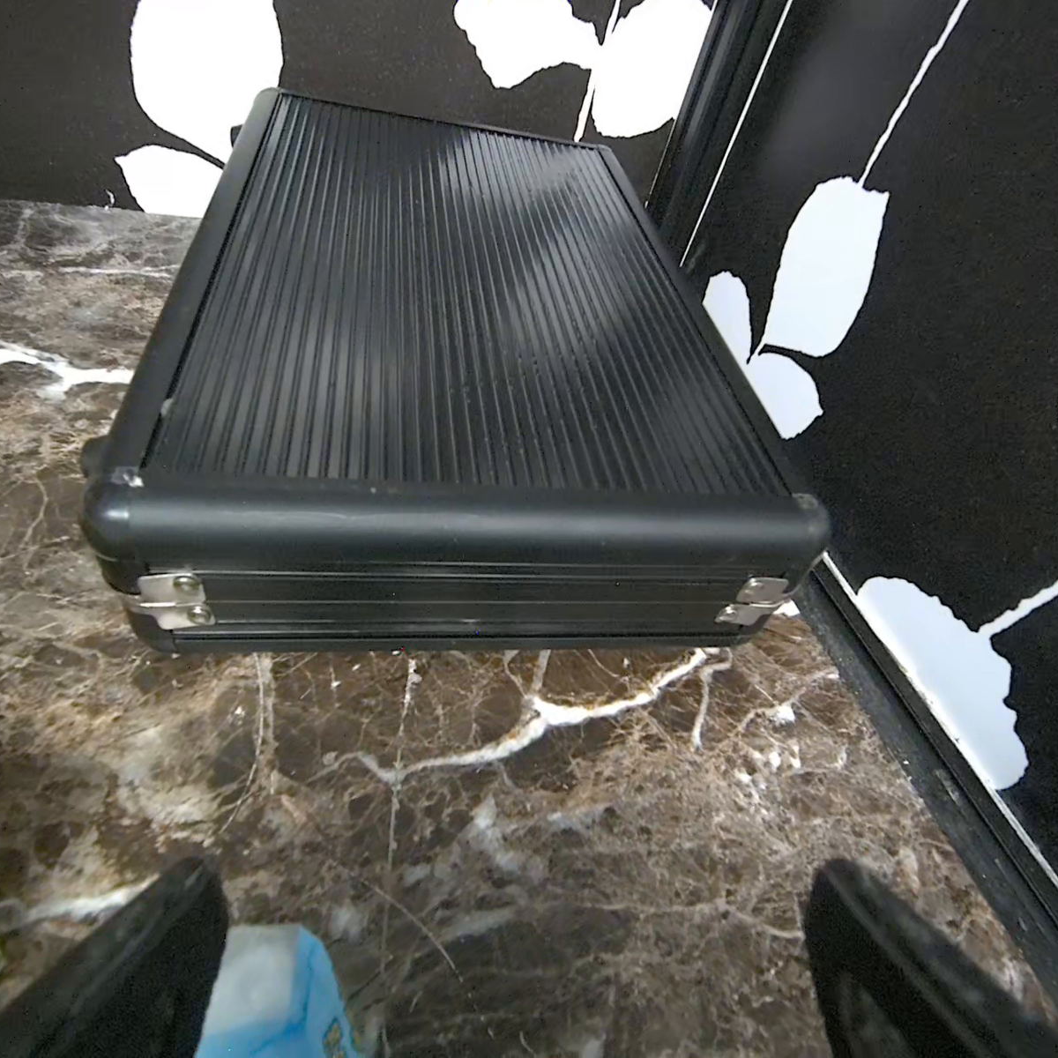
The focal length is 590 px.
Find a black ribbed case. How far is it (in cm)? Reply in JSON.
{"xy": [442, 438], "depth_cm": 17.1}
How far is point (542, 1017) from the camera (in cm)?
14.7
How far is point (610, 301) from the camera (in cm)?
24.2
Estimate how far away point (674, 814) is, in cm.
18.6
